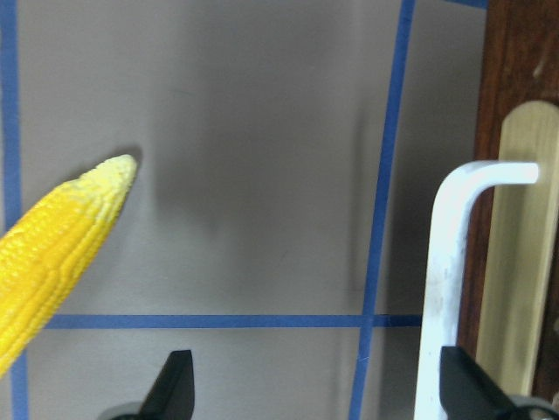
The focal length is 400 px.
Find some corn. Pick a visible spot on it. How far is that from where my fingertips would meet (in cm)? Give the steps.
Where the fingertips would meet: at (313, 357), depth ≈ 16.0 cm
Corn: at (47, 251), depth ≈ 22.0 cm
Ahead = object depth - fingertip depth = 22.0 - 16.0 = 6.0 cm
Right of the fingertips ≈ -14.0 cm
Down from the fingertips ≈ -3.6 cm
Total distance = √(ahead² + right² + down²) = √(6.0² + (-14.0)² + (-3.6)²) = 15.7 cm
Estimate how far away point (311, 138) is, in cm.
27.9
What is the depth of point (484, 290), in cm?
17.6
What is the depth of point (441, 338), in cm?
15.8
